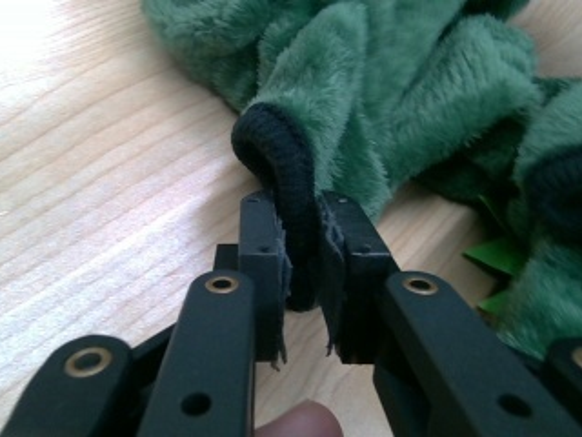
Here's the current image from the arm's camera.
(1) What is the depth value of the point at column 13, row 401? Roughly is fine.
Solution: Close to 8 centimeters.
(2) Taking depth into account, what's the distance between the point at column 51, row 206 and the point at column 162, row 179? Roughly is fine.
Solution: 3 centimeters
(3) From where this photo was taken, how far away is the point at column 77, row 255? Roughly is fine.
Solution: Roughly 9 centimeters.
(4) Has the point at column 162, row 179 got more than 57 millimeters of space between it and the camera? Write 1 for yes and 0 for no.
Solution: 1
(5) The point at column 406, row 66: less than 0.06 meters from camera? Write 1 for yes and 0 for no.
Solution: 0
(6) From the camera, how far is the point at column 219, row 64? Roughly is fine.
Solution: About 12 centimeters from the camera.
